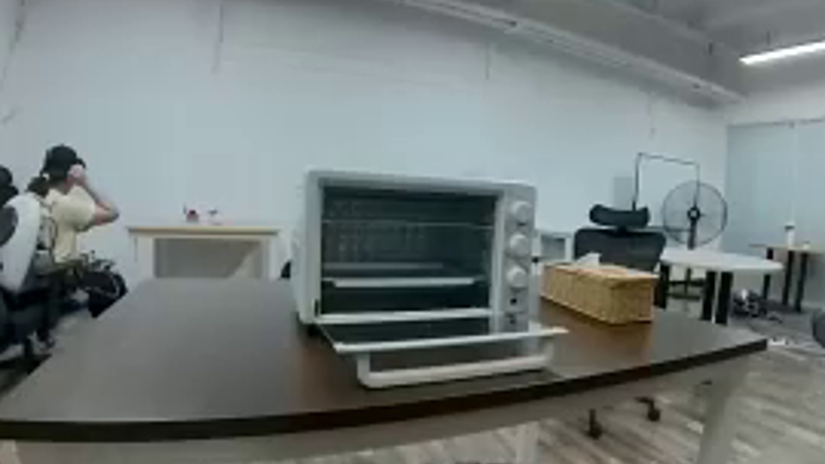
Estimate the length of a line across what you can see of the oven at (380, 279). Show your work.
Physical span ≈ 43.3 cm
Endpoints: (294, 279), (536, 279)
Span in pixels = 536 - 294 = 242 px
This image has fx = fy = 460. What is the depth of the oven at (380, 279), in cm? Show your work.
Depth = focal length * physical span / span in pixels = 460 * 43.3 / 242 = 82.3 cm
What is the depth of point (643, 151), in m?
5.633
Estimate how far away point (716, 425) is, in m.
0.869
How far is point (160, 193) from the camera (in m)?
3.391
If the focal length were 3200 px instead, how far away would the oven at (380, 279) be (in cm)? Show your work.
Depth = focal length * physical span / span in pixels = 3200 * 43.3 / 242 = 572.6 cm
